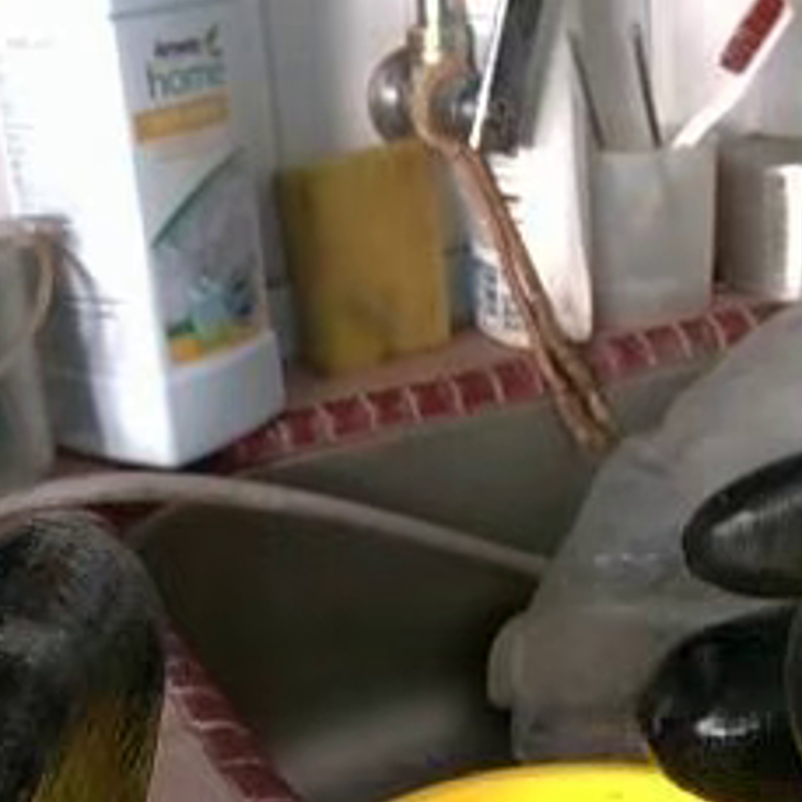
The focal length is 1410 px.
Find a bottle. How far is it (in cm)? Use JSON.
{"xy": [99, 1], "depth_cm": 46.0}
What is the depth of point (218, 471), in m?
0.54
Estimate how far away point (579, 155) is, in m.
0.59
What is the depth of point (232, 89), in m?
0.51
